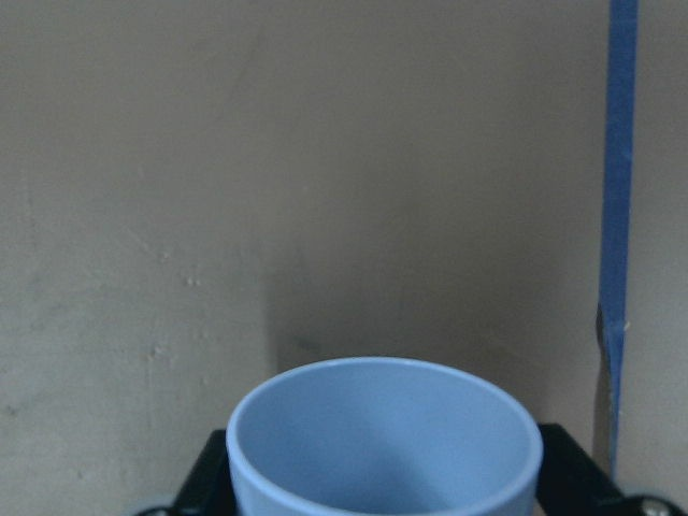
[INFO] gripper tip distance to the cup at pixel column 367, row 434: 0.7 cm
